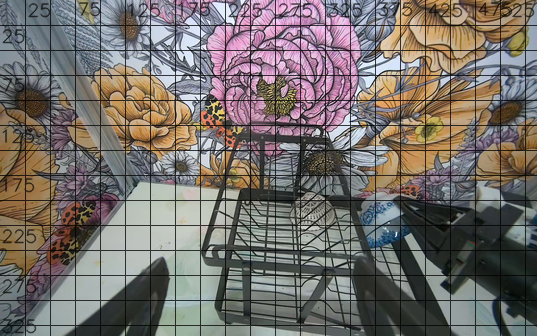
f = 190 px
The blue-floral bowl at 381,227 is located 11.0 inches from the end effector's fingertips.
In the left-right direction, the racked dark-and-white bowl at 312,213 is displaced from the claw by 4.9 inches right.
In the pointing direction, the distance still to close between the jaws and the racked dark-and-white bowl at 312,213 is 11.3 inches.
